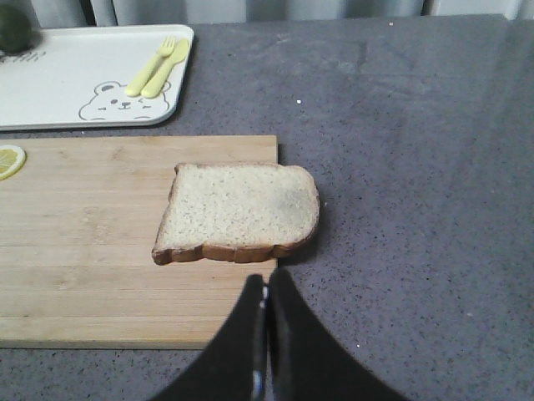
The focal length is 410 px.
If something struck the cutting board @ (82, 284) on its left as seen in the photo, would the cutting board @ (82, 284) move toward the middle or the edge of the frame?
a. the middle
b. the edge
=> a
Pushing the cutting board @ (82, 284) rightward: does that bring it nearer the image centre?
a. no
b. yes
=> b
